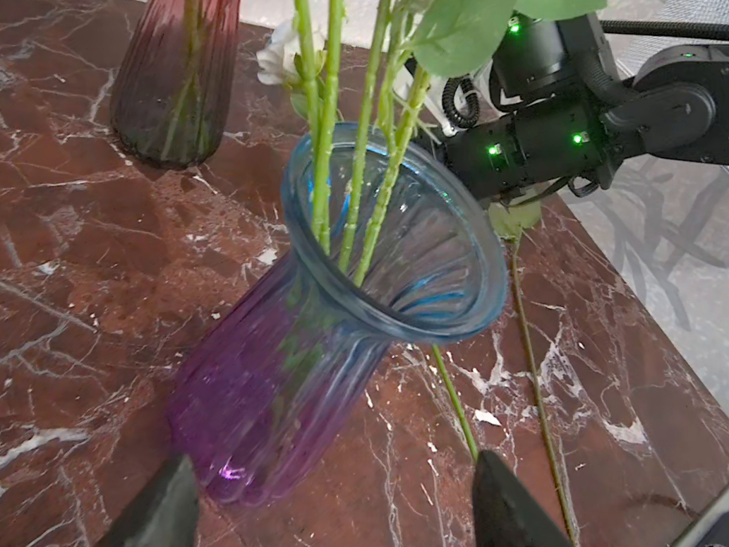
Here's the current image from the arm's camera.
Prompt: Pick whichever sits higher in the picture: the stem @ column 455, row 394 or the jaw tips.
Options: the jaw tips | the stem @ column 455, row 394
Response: the stem @ column 455, row 394

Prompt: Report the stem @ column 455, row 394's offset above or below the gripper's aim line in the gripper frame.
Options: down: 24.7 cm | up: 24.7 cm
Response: down: 24.7 cm

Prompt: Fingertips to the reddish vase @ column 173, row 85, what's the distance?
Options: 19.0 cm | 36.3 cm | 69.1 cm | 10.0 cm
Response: 36.3 cm

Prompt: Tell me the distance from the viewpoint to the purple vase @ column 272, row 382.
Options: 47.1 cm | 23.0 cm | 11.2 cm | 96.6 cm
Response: 23.0 cm

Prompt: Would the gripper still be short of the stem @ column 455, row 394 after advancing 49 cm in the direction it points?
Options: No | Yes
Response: No

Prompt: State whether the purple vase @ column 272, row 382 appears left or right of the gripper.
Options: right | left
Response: left

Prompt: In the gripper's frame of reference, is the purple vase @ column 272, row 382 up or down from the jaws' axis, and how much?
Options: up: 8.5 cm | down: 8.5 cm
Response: down: 8.5 cm

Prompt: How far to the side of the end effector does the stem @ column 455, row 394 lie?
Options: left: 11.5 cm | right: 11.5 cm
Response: right: 11.5 cm

